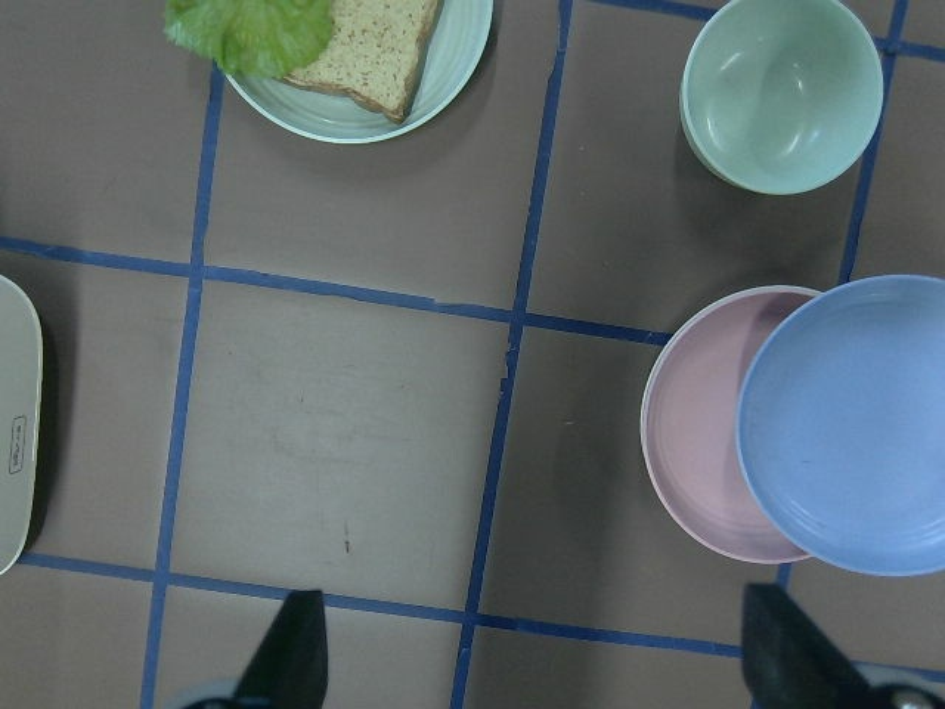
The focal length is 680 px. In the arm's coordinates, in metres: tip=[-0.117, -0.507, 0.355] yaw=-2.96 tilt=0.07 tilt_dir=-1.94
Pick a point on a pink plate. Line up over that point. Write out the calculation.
Pink plate: pixel (690, 398)
Spot straight below the gripper: (479, 407)
Gap right in the picture: about 0.161 m
Gap up in the picture: about 0.004 m
Picture right, in the arm's axes = (cos(yaw), sin(yaw)) = (cos(-2.96), sin(-2.96)) = (-0.984, -0.181)
Picture up, in the arm's axes = (-sin(yaw), cos(yaw)) = (0.181, -0.984)
Move = gap right * picture right + gap up * picture up = 0.161 * (-0.984, -0.181) + 0.004 * (0.181, -0.984) = (-0.158, -0.033) m
Target = tip + move = (-0.117, -0.507) + (-0.158, -0.033) = (-0.275, -0.540) m
Length of the move = sqrt((-0.158)^2 + (-0.033)^2) = 0.161 m
Lined up before the move (within 0.02 m)? 0.161 >= 0.02, so no
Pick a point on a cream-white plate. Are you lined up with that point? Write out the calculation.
Cream-white plate: pixel (332, 118)
Spot straight below the gripper: (479, 407)
Gap right in the picture: about -0.102 m
Gap up in the picture: about 0.214 m
Picture right, in the arm's axes = (cos(yaw), sin(yaw)) = (cos(-2.96), sin(-2.96)) = (-0.984, -0.181)
Picture up, in the arm's axes = (-sin(yaw), cos(yaw)) = (0.181, -0.984)
Move = gap right * picture right + gap up * picture up = -0.102 * (-0.984, -0.181) + 0.214 * (0.181, -0.984) = (0.139, -0.192) m
Target = tip + move = (-0.117, -0.507) + (0.139, -0.192) = (0.022, -0.699) m
Length of the move = sqrt(0.139^2 + (-0.192)^2) = 0.237 m
Lined up (within 0.02 m)? 0.237 >= 0.02, so no
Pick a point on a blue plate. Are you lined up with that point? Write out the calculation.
Blue plate: pixel (842, 402)
Spot straight below the gripper: (479, 407)
Gap right in the picture: about 0.264 m
Gap up in the picture: about 0.001 m
Picture right, in the arm's axes = (cos(yaw), sin(yaw)) = (cos(-2.96), sin(-2.96)) = (-0.984, -0.181)
Picture up, in the arm's axes = (-sin(yaw), cos(yaw)) = (0.181, -0.984)
Move = gap right * picture right + gap up * picture up = 0.264 * (-0.984, -0.181) + 0.001 * (0.181, -0.984) = (-0.260, -0.049) m
Target = tip + move = (-0.117, -0.507) + (-0.260, -0.049) = (-0.377, -0.556) m
Length of the move = sqrt((-0.260)^2 + (-0.049)^2) = 0.265 m
Lined up (within 0.02 m)? 0.265 >= 0.02, so no
